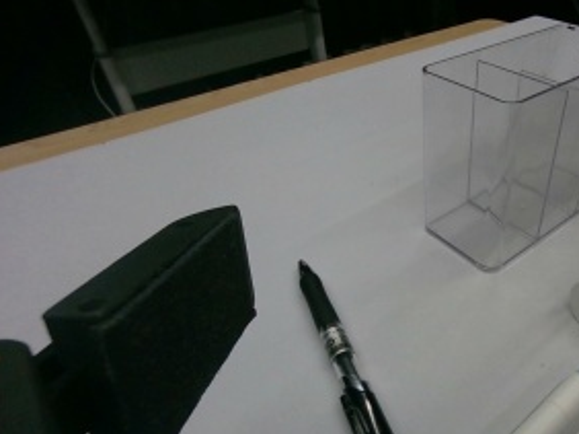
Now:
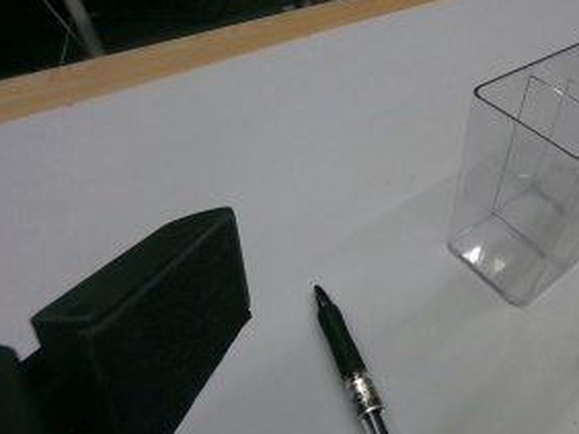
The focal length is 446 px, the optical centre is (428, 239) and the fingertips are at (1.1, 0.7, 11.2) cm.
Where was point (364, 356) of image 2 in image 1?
[339, 313]
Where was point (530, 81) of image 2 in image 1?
[480, 63]
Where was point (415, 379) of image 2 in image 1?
[389, 333]
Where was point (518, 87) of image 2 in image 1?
[468, 67]
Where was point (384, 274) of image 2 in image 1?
[366, 253]
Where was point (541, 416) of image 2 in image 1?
[509, 360]
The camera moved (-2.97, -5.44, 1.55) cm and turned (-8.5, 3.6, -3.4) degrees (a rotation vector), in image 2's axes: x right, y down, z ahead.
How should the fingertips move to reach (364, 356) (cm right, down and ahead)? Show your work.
Match in image 1: (339, 313)
Lens distortion: small
Without the rotation = (339, 313) rotated by (8.5, -3.6, 3.4) degrees = (308, 241)
Shift in y = 241 - 356 = -115 px
Pixels from centre = 241 - 239 = 2 px
Depth = (focal length × move down - pixels from centre × move ahead) / shift = (446 × (-5.44) - 2 × 1.55) / (-115) = (-2426.24 - 3.1) / (-115) = -2429.34 / (-115) = 21.1 cm
Right of the camera = (x - centre x) × depth / focal length = (364 - 428) × 21.1 / 446 = -3.0 cm
Down from the camera = (y - centre y) × depth / focal length = (356 - 239) × 21.1 / 446 = 5.5 cm
From the fingertips = (right, down, depth) - fingertips = (-3.0, 5.5, 21.1) - (1.1, 0.7, 11.2) = (-4.1, 4.8, 9.9) cm
Between the fingers? no
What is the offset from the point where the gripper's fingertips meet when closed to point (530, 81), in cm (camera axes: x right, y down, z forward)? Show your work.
Match in image 1: (480, 63)
Lens distortion: small
Without the rotation = (480, 63) rotated by (8.5, -3.6, 3.4) degrees = (468, -14)
Shift in y = -14 - 81 = -95 px
Pixels from centre = -14 - 239 = -253 px
Depth = (focal length × move down - pixels from centre × move ahead) / shift = (446 × (-5.44) - (-253) × 1.55) / (-95) = (-2426.24 - (-392.15)) / (-95) = -2034.09 / (-95) = 21.4 cm
Right of the camera = (x - centre x) × depth / focal length = (530 - 428) × 21.4 / 446 = 4.9 cm
Down from the camera = (y - centre y) × depth / focal length = (81 - 239) × 21.4 / 446 = -7.6 cm
From the fingertips = (right, down, depth) - fingertips = (4.9, -7.6, 21.4) - (1.1, 0.7, 11.2) = (3.8, -8.3, 10.2) cm
Between the fingers? no
